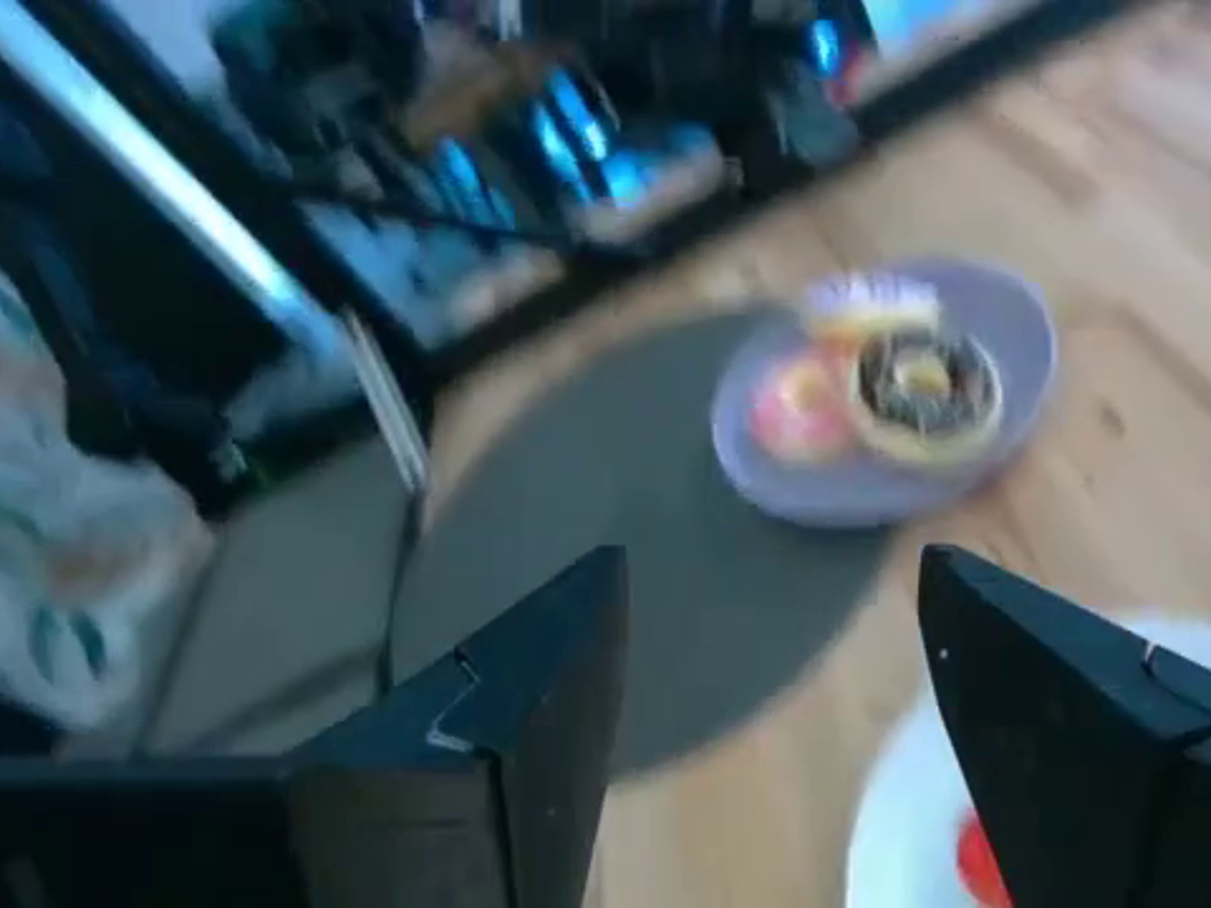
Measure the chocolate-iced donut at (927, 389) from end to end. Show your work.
True span ≈ 7.4 cm
Edges: (851, 398), (1000, 398)
Span in the image = 1000 - 851 = 149 px
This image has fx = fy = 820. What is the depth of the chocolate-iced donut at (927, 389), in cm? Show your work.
Distance from the camera = focal length · true span / span in the image = 820 · 7.4 / 149 = 40.7 cm
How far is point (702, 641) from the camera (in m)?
0.430
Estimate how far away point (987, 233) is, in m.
0.551
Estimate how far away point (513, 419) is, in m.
0.673
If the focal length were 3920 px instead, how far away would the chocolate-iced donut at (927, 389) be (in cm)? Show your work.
Distance from the camera = focal length · true span / span in the image = 3920 · 7.4 / 149 = 194.7 cm
